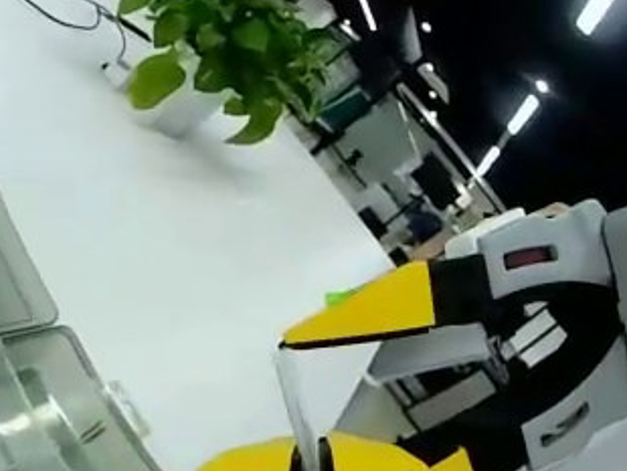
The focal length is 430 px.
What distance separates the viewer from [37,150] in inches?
13.31

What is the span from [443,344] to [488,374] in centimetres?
156.4

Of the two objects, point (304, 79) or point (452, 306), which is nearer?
point (452, 306)

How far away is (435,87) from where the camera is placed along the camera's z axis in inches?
199.58

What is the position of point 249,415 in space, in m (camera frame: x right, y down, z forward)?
(-0.058, 0.164, 0.362)

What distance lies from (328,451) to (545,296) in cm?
9.5

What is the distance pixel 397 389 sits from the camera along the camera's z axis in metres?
2.95

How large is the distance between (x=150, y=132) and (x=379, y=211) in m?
4.34

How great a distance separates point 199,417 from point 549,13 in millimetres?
3860

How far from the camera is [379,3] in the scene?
471.0 cm

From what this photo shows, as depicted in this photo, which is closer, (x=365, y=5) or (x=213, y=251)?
(x=213, y=251)

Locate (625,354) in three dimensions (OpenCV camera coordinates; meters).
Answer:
(0.124, 0.046, 0.131)

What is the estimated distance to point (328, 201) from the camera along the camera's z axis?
1429 mm

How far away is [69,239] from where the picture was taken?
0.31 meters

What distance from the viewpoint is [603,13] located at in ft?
6.27

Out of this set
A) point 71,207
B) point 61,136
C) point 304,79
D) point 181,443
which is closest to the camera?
point 181,443

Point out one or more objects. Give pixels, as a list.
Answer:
- clear divider (296, 391)

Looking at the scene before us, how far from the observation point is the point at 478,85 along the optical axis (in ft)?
15.27
